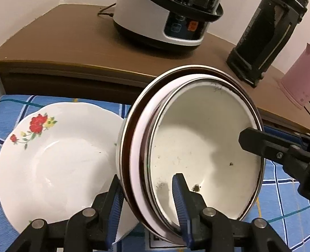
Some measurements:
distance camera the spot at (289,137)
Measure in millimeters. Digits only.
434
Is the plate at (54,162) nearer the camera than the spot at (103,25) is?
yes
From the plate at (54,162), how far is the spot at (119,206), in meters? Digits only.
0.128
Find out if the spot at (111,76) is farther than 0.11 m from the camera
yes
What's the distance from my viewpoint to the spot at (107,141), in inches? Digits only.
8.2
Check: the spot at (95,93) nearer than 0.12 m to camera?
no
